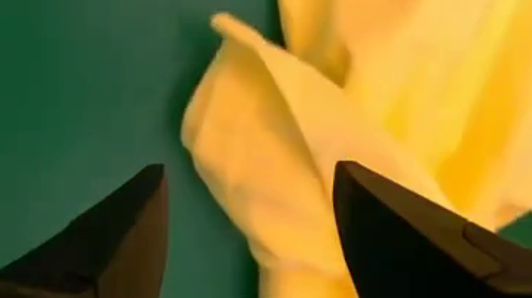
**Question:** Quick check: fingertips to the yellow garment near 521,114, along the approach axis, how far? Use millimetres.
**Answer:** Around 89 millimetres

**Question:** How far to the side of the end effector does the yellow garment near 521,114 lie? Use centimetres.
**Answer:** 12.3 centimetres to the right

